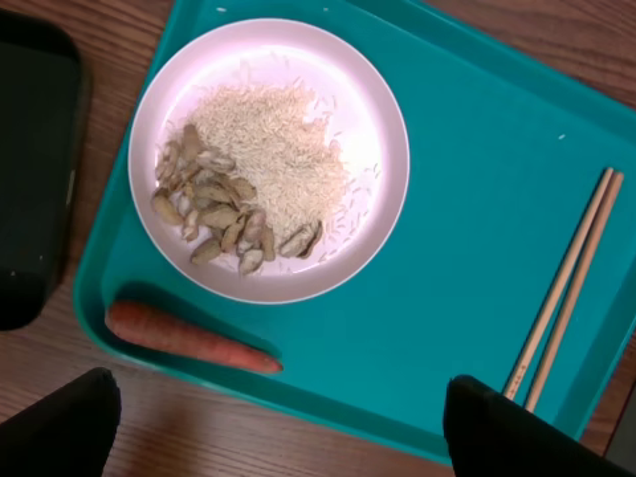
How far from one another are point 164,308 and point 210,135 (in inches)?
4.98

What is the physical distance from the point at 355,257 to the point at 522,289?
0.475 ft

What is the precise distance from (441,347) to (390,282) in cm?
7.0

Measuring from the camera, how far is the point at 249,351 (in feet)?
1.00

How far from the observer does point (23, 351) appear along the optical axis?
0.949 feet

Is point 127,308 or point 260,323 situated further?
point 260,323

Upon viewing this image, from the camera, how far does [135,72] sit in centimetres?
27.9

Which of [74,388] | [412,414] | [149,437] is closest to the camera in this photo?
[74,388]

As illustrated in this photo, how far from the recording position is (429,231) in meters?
0.33

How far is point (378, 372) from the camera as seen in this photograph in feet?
1.12

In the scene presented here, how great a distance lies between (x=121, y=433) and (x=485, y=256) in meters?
0.31

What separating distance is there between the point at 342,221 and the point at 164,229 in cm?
12.5

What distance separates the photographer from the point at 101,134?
0.28m

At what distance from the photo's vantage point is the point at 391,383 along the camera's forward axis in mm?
346

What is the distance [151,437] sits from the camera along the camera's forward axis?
316 mm

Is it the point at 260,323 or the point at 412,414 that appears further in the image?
the point at 412,414

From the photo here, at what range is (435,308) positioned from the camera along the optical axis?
0.34 metres

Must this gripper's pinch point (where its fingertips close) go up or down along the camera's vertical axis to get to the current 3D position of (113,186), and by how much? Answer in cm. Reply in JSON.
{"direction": "up", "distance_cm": 6.8}

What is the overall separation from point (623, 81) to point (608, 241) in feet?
0.41

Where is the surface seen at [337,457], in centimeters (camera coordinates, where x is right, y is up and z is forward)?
(1.5, -17.7, 34.8)

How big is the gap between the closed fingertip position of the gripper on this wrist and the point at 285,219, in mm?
210

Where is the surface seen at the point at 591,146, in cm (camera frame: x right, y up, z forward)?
(21.0, 7.1, 34.8)

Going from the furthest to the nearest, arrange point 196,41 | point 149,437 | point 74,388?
point 149,437, point 196,41, point 74,388

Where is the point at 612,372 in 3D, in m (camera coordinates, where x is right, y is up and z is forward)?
(0.236, -0.108, 0.364)

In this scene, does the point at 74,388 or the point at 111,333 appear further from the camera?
the point at 111,333

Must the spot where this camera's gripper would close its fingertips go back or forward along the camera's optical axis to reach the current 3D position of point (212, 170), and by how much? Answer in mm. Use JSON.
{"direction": "forward", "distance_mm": 185}

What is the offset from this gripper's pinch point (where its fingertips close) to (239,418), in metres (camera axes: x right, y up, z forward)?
(-0.053, -0.105, 0.233)
